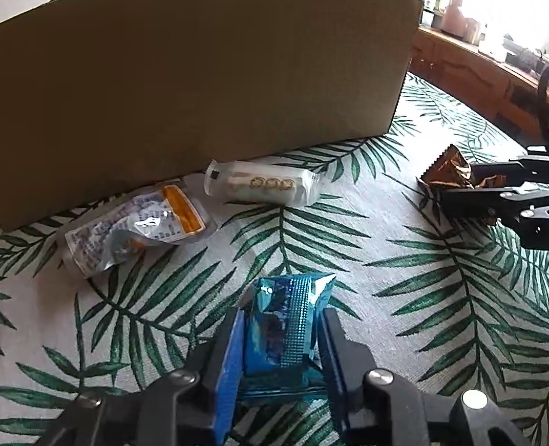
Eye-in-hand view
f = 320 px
1. Where along the depth axis is the point at (166, 8), counting from the camera?
~11.5 centimetres.
2. What distance is there between the point at (376, 38) and the point at (424, 328)?
~17.7 centimetres.
3. Which is nearer to the camera, would you say: the point at (424, 328) or the point at (376, 38)?
The point at (424, 328).
4. How far does the camera sit from the point at (437, 303)?
~14.0 centimetres.
5. Check if the point at (41, 253) is closer to camera than the point at (445, 87).
Yep.
